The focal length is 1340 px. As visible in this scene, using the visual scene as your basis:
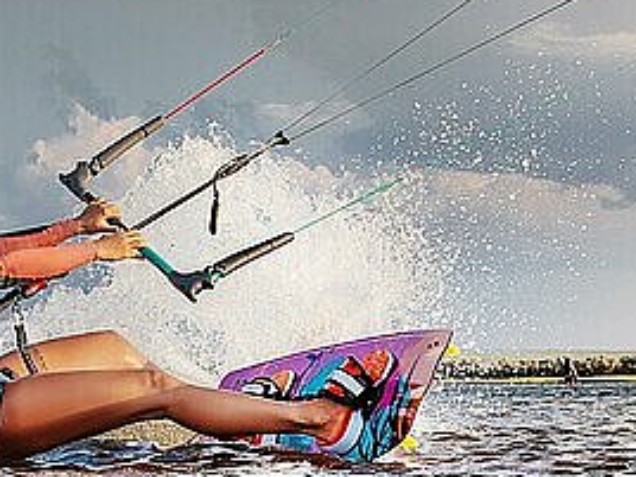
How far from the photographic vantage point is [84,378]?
6.92 m

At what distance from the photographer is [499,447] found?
9238mm

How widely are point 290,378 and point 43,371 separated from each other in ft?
5.81

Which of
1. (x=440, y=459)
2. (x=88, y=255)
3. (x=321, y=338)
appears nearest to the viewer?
(x=88, y=255)

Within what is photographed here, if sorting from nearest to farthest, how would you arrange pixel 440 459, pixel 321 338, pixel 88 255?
pixel 88 255
pixel 440 459
pixel 321 338

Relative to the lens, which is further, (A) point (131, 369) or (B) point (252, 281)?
(B) point (252, 281)

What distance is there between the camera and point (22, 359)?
7.40m

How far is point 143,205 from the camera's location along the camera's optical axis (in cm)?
1396

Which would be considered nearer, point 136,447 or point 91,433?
point 91,433

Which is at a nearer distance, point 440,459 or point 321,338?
point 440,459

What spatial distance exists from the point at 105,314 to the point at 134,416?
5673 millimetres

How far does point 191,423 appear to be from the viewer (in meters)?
7.14

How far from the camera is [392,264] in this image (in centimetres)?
1320

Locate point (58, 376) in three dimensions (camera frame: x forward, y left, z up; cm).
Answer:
(698, 137, -72)

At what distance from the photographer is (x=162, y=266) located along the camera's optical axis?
7.41 m

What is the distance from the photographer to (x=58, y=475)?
22.9 feet

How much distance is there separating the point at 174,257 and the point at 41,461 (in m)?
6.20

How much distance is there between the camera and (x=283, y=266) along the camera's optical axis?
13.2m

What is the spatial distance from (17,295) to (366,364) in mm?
2122

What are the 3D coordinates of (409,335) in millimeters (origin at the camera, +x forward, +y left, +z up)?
(8312, -559, -600)

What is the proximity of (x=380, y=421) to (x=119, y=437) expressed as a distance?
7.72 feet

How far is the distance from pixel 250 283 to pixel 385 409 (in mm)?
5270

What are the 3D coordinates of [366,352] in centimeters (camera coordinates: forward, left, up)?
(823, -29, -70)
